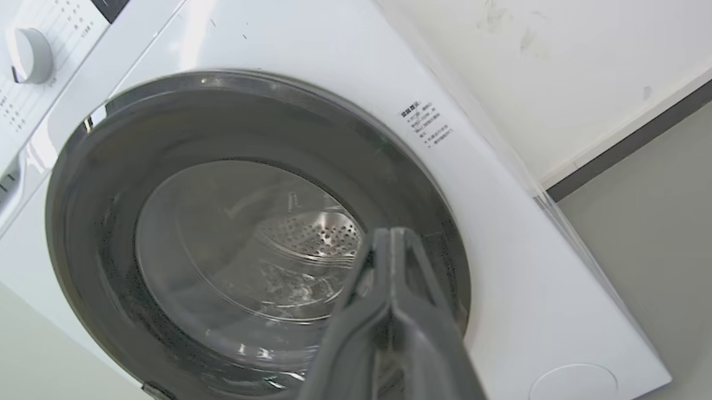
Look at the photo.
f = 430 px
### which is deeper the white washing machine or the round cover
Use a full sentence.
Of the white washing machine and the round cover, the one sitting further away is the round cover.

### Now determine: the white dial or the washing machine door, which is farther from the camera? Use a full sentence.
Depth comparison of the white dial and the washing machine door: the farther is the washing machine door.

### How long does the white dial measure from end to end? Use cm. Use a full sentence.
Based on the photo, the length of the white dial is estimated at 5.4 cm.

